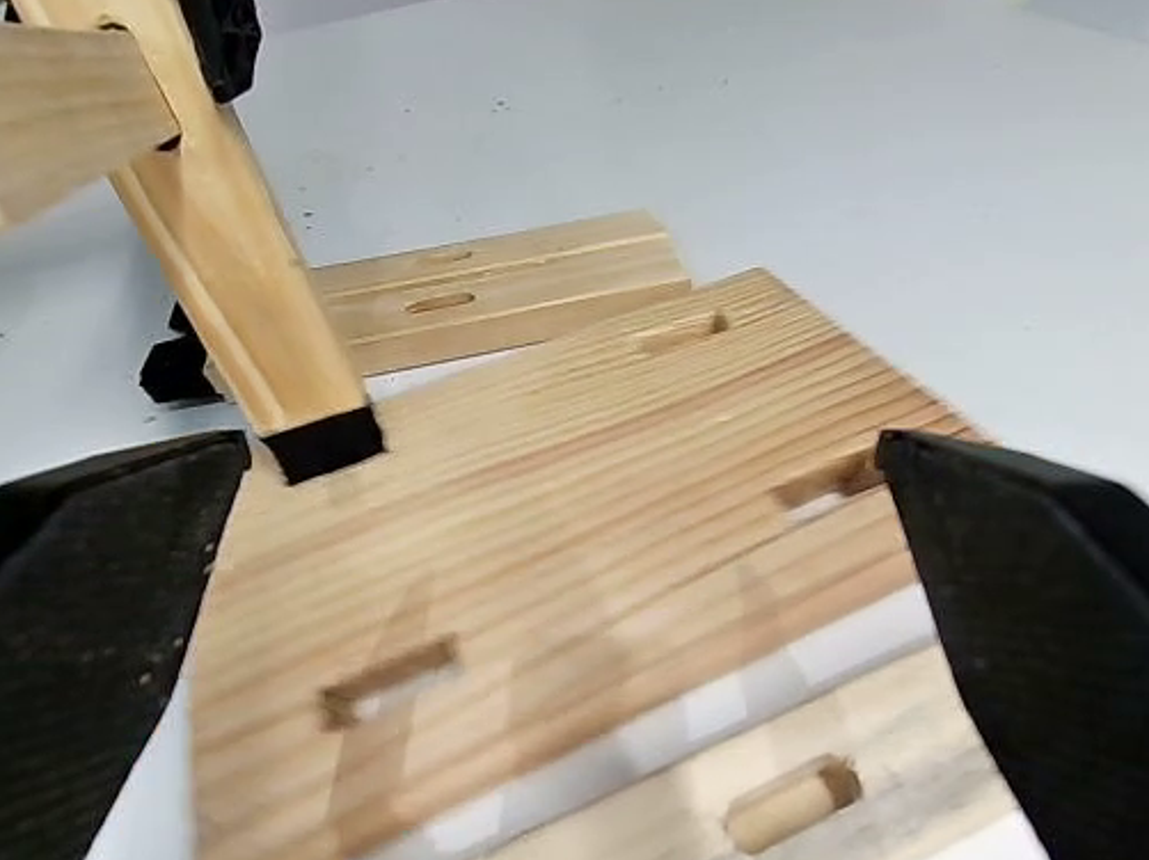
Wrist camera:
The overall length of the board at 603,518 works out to 0.227 m.
